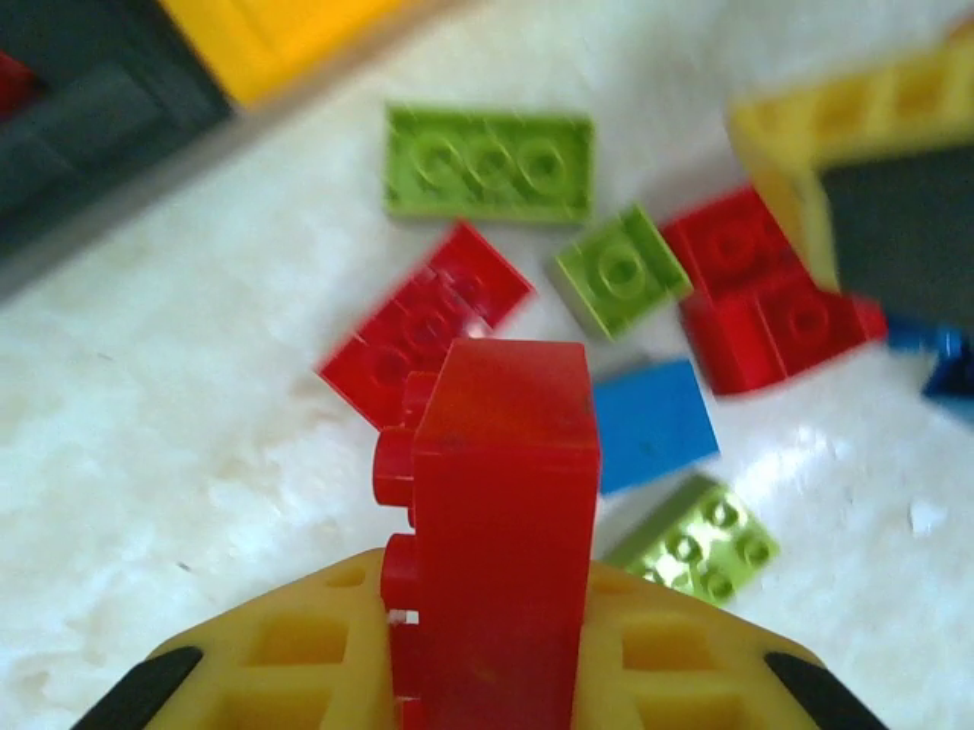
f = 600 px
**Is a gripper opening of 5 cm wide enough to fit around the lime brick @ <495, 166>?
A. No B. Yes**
B

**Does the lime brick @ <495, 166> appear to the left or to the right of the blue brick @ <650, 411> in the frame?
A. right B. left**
B

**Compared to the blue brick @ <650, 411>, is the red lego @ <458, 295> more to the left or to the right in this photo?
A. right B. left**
B

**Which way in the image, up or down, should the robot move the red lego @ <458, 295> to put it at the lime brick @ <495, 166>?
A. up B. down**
A

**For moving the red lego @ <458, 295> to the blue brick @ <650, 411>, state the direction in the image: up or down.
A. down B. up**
A

